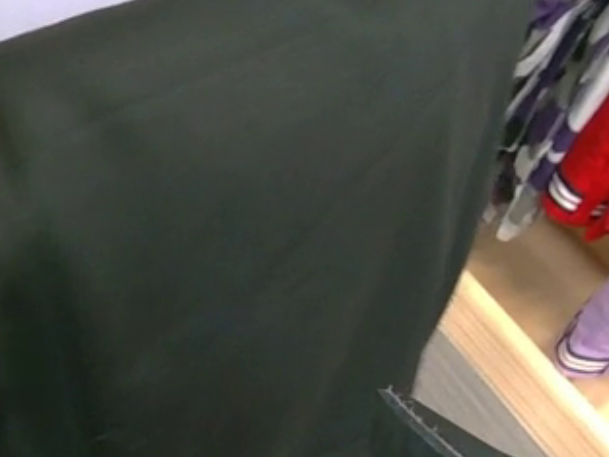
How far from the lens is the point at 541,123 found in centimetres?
56.9

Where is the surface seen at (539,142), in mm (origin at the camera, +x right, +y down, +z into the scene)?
(162, -58, 573)

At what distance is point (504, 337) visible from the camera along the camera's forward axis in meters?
0.607

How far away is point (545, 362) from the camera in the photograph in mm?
593

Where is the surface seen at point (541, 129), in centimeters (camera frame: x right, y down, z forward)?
(16.2, -6.7, 57.0)

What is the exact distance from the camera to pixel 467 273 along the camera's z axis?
631 millimetres

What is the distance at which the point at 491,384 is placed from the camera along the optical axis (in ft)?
2.056

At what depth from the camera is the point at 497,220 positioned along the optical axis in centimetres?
65.6

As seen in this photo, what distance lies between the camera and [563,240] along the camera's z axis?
29.98 inches

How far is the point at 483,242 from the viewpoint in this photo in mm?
726

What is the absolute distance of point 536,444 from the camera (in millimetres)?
604

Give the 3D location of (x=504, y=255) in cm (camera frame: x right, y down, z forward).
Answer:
(17.8, 2.7, 72.2)
